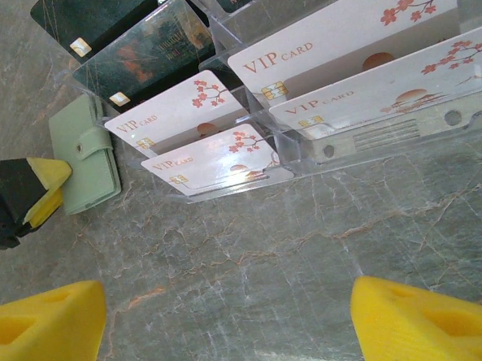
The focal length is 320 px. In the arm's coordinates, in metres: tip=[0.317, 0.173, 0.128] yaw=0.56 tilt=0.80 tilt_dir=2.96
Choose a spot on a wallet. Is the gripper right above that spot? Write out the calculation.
Wallet: pixel (81, 143)
Where the gripper would land: (342, 242)
Offset right in the picture ~ -0.245 m
Offset up in the picture ~ 0.076 m
Picture right, in the arm's axes = (cos(yaw), sin(yaw)) = (cos(0.56), sin(0.56)) = (0.847, 0.531)
Picture up, in the arm's axes = (-sin(yaw), cos(yaw)) = (-0.531, 0.847)
Move = offset right * picture right + offset up * picture up = -0.245 * (0.847, 0.531) + 0.076 * (-0.531, 0.847) = (-0.248, -0.066) m
Goal = tip + move = (0.317, 0.173) + (-0.248, -0.066) = (0.069, 0.107) m
Length of the move = sqrt((-0.248)**2 + (-0.066)**2) = 0.257 m
Lined up (within 0.02 m)? 0.257 >= 0.02, so no
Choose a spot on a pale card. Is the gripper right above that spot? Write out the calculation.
Pale card: pixel (190, 112)
Where the gripper would land: (342, 242)
Offset right in the picture ~ -0.063 m
Offset up in the picture ~ 0.073 m
Picture right, in the arm's axes = (cos(yaw), sin(yaw)) = (cos(0.56), sin(0.56)) = (0.847, 0.531)
Picture up, in the arm's axes = (-sin(yaw), cos(yaw)) = (-0.531, 0.847)
Move = offset right * picture right + offset up * picture up = -0.063 * (0.847, 0.531) + 0.073 * (-0.531, 0.847) = (-0.092, 0.028) m
Goal = tip + move = (0.317, 0.173) + (-0.092, 0.028) = (0.225, 0.201) m
Length of the move = sqrt((-0.092)**2 + 0.028**2) = 0.096 m
Lined up (within 0.02 m)? 0.096 >= 0.02, so no
